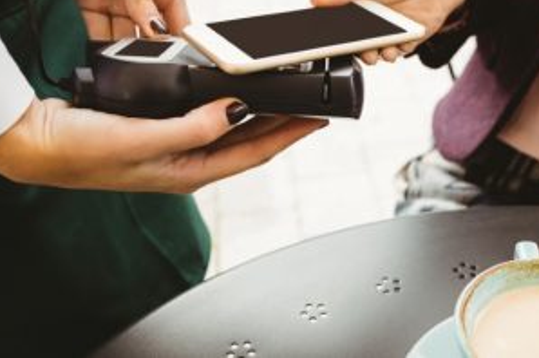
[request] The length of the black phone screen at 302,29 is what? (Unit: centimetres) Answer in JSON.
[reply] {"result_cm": 11.0}
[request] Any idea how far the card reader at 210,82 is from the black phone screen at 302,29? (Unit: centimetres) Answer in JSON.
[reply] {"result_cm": 6.5}
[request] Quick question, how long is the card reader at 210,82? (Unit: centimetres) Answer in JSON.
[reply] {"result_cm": 16.1}
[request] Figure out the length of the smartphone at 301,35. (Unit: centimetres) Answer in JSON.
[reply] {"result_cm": 13.1}
